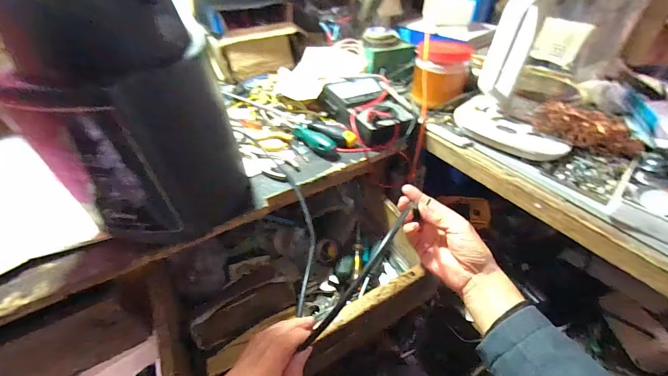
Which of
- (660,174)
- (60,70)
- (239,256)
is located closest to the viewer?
(60,70)

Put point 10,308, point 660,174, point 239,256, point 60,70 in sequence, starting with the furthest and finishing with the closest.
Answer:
1. point 239,256
2. point 660,174
3. point 10,308
4. point 60,70

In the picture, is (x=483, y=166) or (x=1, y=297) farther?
(x=483, y=166)

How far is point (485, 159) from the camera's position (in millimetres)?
464

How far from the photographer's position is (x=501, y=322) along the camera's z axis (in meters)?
0.336

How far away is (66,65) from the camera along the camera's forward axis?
0.860 feet

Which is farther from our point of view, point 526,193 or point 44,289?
point 526,193

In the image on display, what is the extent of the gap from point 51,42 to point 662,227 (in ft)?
2.018

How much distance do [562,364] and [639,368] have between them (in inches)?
14.74

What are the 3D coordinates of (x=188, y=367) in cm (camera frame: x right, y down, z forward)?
(-19.0, 23.5, 39.0)

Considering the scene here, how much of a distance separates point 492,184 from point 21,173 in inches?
33.08

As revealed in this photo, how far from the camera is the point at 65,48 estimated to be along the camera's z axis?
256 mm

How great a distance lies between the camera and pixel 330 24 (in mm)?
641

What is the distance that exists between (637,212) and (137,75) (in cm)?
54.8

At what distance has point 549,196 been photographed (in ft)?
1.317

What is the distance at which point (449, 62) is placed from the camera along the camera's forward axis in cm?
53.2

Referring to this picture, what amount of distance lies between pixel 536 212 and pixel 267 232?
43.0cm

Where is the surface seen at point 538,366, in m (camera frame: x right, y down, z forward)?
(0.211, 0.184, 0.306)

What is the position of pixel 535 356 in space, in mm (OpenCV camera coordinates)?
(211, 177, 311)

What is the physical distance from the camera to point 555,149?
0.424 m

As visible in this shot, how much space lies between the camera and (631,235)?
336 mm

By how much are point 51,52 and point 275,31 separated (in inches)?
18.85
